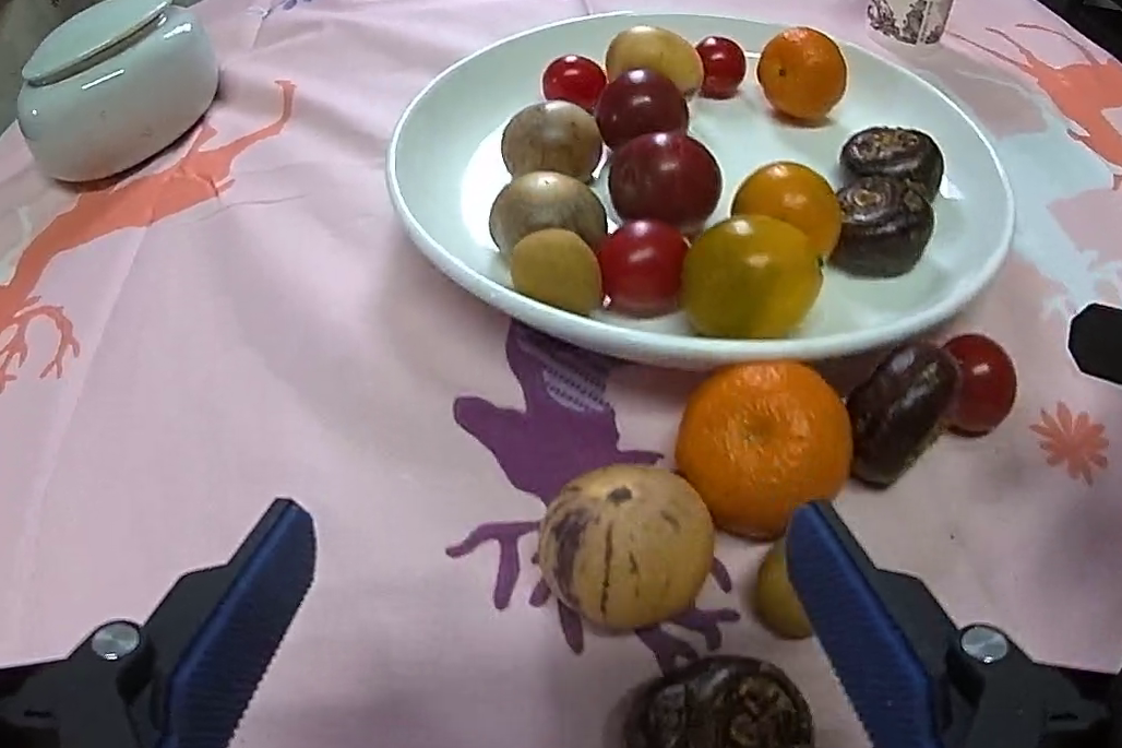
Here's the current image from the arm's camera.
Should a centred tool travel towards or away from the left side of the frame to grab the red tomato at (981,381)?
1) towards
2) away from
2
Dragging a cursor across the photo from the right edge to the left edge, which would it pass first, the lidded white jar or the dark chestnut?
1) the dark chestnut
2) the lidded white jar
1
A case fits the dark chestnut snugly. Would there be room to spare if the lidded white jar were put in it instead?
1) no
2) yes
1
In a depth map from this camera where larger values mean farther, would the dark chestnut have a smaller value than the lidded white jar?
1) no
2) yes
2
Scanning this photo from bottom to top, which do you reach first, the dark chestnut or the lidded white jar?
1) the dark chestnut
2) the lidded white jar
1
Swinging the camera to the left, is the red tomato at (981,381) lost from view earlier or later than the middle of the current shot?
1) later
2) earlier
2
